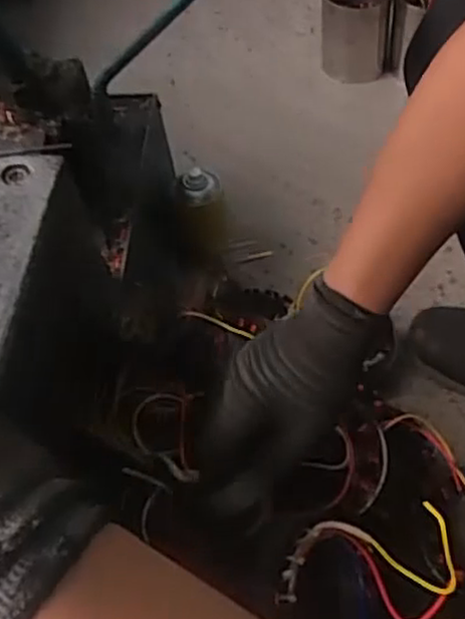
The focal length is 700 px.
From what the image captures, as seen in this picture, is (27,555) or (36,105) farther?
(36,105)

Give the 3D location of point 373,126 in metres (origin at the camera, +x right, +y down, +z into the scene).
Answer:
(0.238, -0.312, 1.136)

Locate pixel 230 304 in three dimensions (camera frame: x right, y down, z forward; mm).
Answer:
(0, -10, 895)

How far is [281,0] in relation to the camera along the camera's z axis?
4.464 ft

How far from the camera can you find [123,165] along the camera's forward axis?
0.762 metres

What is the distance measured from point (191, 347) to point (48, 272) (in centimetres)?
17.9

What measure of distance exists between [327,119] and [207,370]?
1.987 ft

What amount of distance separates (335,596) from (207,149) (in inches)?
28.13

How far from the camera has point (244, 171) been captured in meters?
1.082

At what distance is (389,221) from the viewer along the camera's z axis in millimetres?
478

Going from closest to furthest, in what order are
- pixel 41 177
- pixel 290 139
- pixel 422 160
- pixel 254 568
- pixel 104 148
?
pixel 422 160, pixel 41 177, pixel 254 568, pixel 104 148, pixel 290 139

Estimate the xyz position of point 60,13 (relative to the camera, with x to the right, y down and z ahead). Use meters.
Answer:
(-0.385, -0.666, 1.548)

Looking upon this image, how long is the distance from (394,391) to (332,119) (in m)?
0.514

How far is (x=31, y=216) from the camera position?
49.4 cm

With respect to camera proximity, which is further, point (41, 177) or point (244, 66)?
point (244, 66)

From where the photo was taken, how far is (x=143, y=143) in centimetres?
81.4

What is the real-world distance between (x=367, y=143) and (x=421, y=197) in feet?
2.233

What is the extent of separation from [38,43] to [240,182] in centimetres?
78.6

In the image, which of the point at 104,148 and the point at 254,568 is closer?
the point at 254,568

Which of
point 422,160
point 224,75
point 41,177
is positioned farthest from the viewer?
point 224,75

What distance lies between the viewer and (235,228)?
1003mm

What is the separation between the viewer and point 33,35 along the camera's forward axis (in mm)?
1551

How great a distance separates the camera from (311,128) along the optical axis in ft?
3.747
